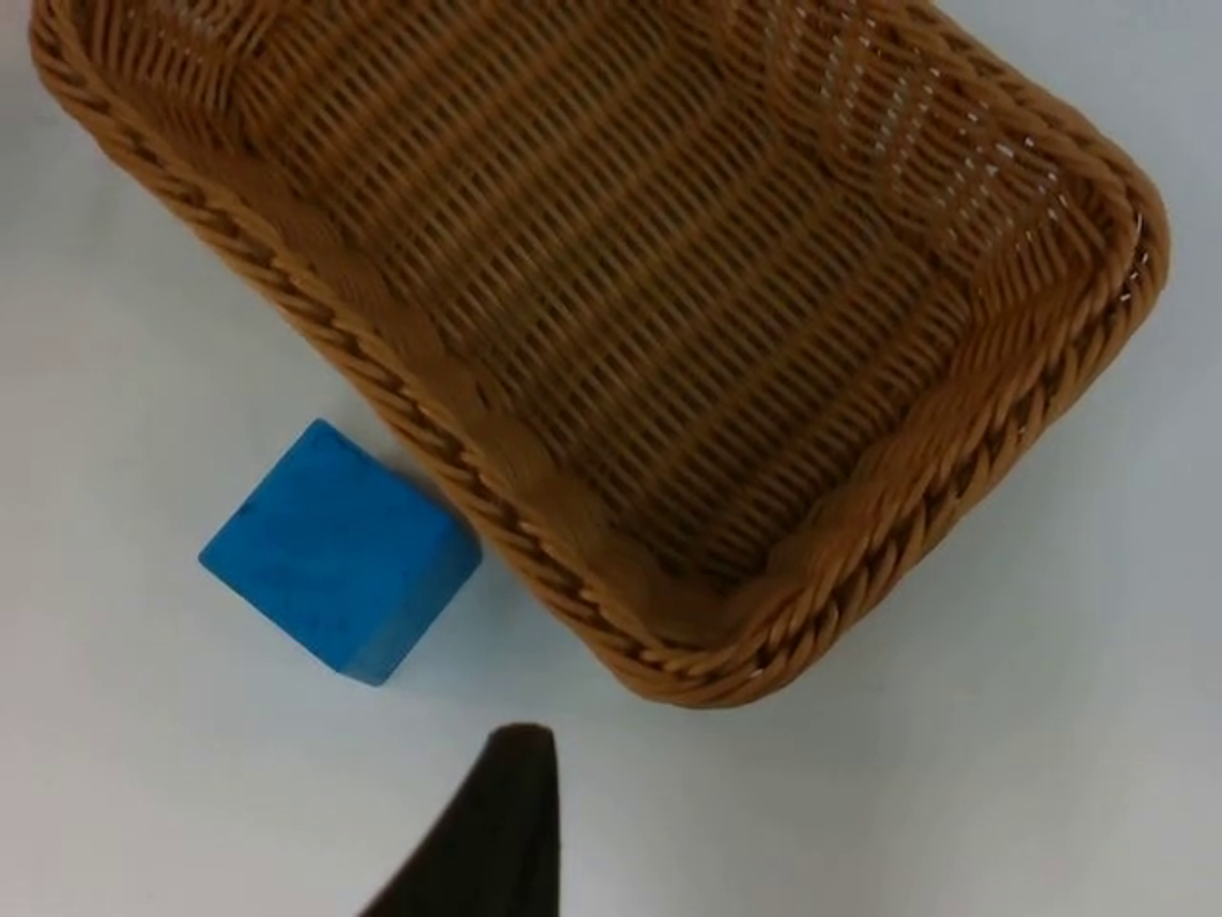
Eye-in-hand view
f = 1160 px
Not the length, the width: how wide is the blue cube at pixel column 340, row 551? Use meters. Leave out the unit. 0.063
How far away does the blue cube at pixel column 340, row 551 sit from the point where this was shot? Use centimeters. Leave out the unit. 30.3
